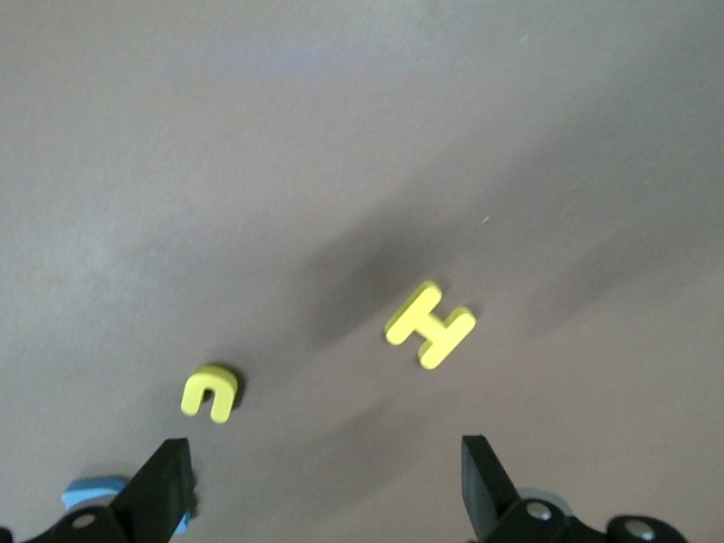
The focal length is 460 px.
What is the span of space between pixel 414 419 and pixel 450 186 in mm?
116

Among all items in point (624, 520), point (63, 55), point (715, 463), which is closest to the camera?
point (624, 520)

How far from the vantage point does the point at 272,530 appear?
0.821ft

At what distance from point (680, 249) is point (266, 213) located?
0.184 meters

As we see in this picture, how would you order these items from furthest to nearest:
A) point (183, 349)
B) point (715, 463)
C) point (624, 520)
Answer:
1. point (715, 463)
2. point (183, 349)
3. point (624, 520)

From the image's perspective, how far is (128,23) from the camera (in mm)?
175

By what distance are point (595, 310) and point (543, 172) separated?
70mm

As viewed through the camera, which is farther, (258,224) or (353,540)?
(353,540)

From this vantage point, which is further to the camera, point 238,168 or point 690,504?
point 690,504

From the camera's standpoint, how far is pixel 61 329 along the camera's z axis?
212mm

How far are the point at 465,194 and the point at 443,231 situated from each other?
18 mm

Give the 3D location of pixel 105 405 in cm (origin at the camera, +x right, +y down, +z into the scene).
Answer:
(-12.7, 6.7, 22.5)

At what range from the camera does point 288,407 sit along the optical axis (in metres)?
0.227

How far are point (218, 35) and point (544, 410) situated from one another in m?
0.223

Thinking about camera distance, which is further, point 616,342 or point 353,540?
point 353,540

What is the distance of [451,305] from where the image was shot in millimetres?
211

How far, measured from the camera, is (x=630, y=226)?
0.202 meters

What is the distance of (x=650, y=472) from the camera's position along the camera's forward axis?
0.241m

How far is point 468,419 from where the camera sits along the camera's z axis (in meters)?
0.230

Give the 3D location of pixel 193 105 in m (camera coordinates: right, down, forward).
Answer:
(-0.068, -0.067, 0.184)

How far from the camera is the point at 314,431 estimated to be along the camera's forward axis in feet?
0.757

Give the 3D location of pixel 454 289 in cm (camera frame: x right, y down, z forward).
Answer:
(4.2, 0.8, 20.9)

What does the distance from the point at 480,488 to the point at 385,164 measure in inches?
4.96
